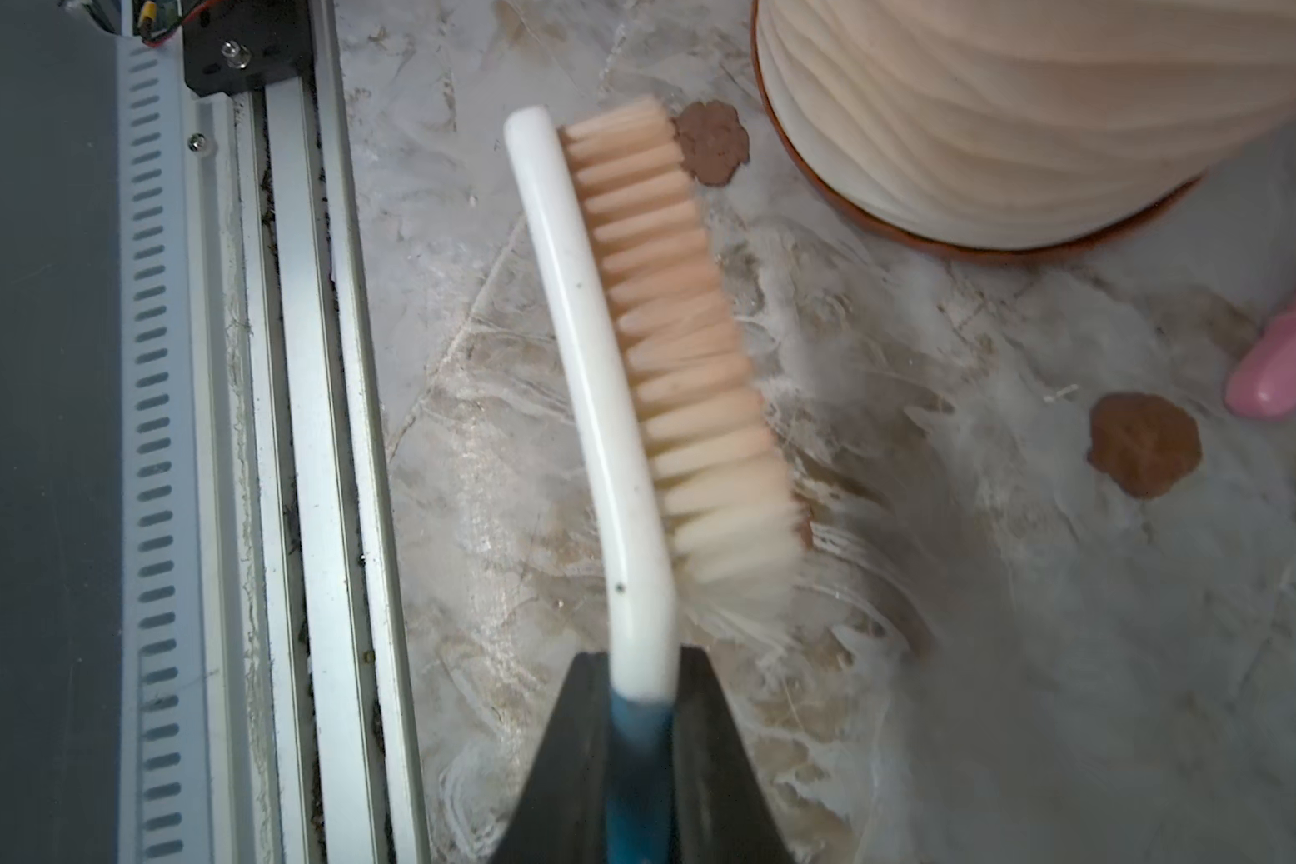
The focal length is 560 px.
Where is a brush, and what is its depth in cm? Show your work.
Location: (690, 476)
Opposite edges: (590, 485), (782, 458)
Size in pixels = √((782 - 590)² + (485 - 458)²) = 194 px
True size ≈ 3.1 cm
Depth = focal length × true size / size in pixels = 560 × 3.1 / 194 = 8.9 cm
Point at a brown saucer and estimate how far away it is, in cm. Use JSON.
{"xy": [1073, 247], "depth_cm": 24.1}
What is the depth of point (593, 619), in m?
0.24
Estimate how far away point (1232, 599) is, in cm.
22.4
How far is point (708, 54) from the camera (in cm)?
29.6
